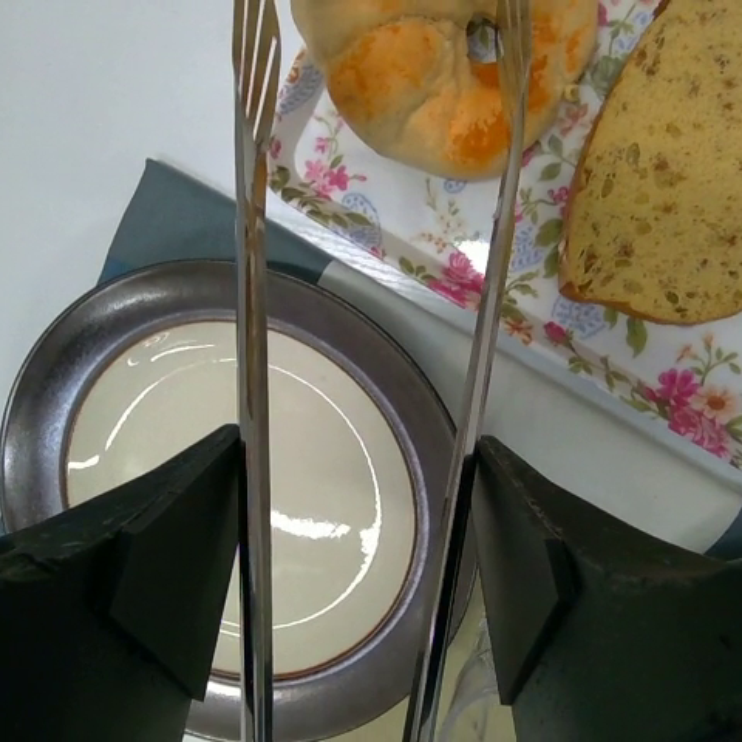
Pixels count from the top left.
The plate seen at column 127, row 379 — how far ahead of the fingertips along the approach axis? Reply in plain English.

Along where the gripper points, the separation between its tips and the plate seen at column 127, row 379 is 90 mm.

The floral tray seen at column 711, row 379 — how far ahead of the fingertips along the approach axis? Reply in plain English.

Along where the gripper points, the separation between its tips and the floral tray seen at column 711, row 379 is 70 mm.

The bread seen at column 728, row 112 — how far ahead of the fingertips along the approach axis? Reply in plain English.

Along where the gripper points, the separation between its tips and the bread seen at column 728, row 112 is 116 mm.

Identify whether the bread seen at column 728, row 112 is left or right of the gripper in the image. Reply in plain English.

To line up with the bread seen at column 728, row 112, the gripper must shift right.

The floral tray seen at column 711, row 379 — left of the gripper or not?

No.

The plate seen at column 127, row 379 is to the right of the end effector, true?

No.

